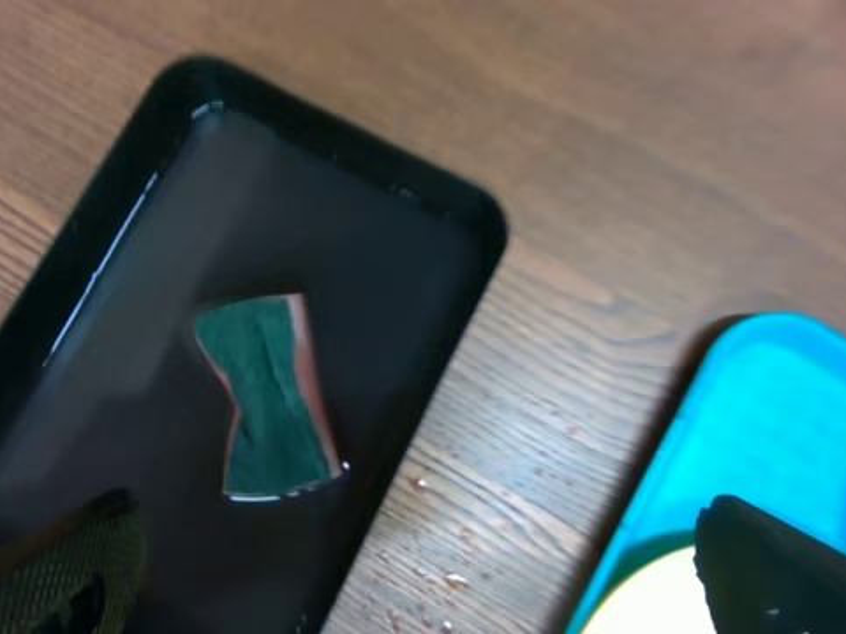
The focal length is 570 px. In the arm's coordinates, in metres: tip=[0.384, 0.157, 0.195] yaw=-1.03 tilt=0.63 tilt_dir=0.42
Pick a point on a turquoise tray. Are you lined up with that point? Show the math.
Turquoise tray: pixel (802, 423)
Going straight down, the gripper lands at: (384, 449)
Error right in the picture ≈ 0.230 m
Error up in the picture ≈ 0.014 m
Picture right, in the arm's axes = (cos(yaw), sin(yaw)) = (cos(-1.03), sin(-1.03)) = (0.515, -0.857)
Picture up, in the arm's axes = (-sin(yaw), cos(yaw)) = (0.857, 0.515)
Move = error right * picture right + error up * picture up = 0.230 * (0.515, -0.857) + 0.014 * (0.857, 0.515) = (0.130, -0.190) m
New position = tip + move = (0.384, 0.157) + (0.130, -0.190) = (0.514, -0.033) m
Distance to move = sqrt(0.130^2 + (-0.190)^2) = 0.230 m
Lined up (within 0.02 m)? 0.230 >= 0.02, so no
